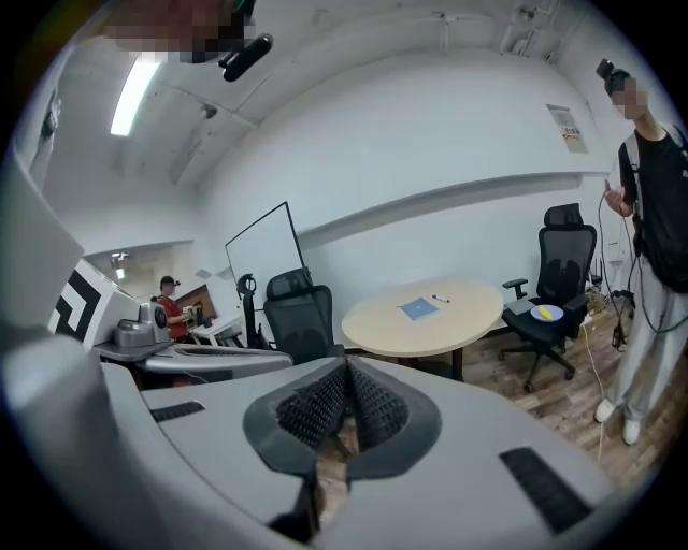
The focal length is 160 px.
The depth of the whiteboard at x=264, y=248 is 57.8 in.
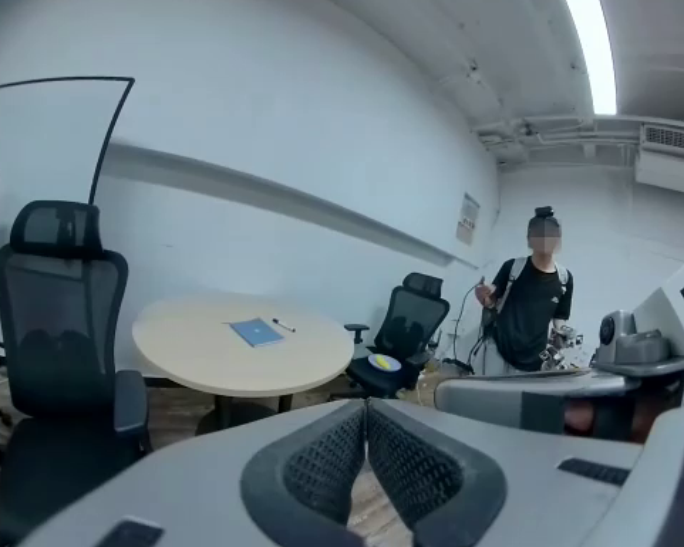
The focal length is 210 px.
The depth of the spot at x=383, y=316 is 89.4 in.
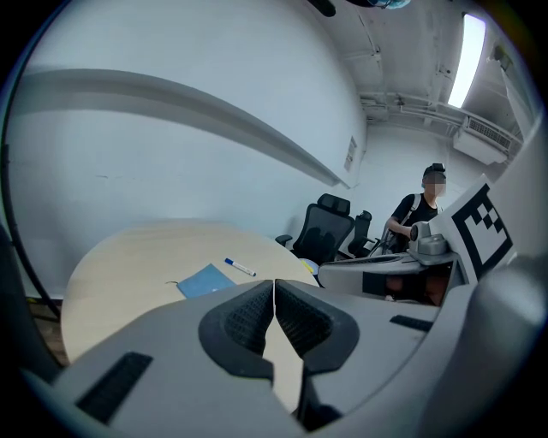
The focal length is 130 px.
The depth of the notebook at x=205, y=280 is 16.0 in.
